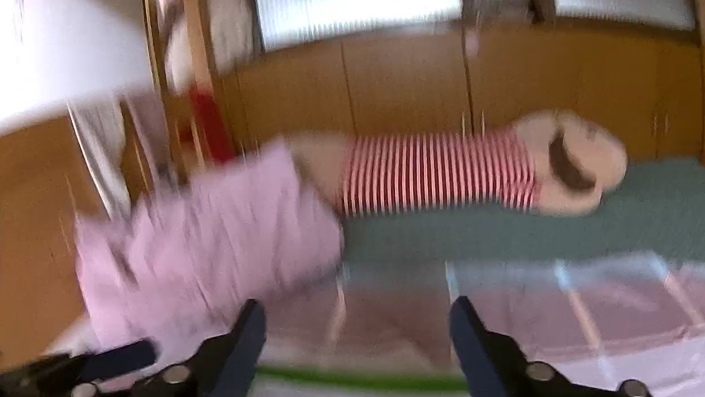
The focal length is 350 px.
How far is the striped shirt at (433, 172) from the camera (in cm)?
91.0
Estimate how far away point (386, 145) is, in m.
0.970
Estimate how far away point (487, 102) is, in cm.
101.0
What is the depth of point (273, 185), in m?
0.688
